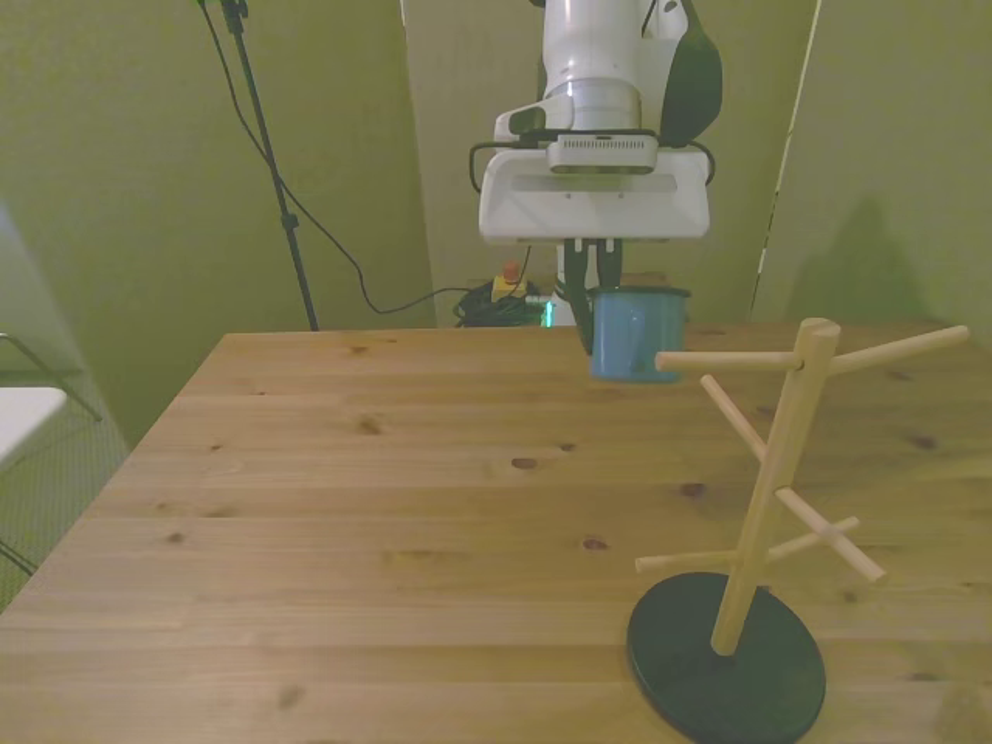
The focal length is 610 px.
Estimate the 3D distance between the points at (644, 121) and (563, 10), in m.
0.136
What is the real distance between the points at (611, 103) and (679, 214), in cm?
10.9
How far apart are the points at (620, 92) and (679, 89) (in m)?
0.108
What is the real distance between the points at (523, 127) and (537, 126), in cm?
1.2
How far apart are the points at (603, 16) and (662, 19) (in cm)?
18.2
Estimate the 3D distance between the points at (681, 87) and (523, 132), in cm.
18.0
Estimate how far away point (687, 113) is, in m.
0.590
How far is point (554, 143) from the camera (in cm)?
51.8
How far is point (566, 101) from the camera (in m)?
0.508
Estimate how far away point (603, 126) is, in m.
0.502
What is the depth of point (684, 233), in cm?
53.5
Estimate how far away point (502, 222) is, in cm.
52.4
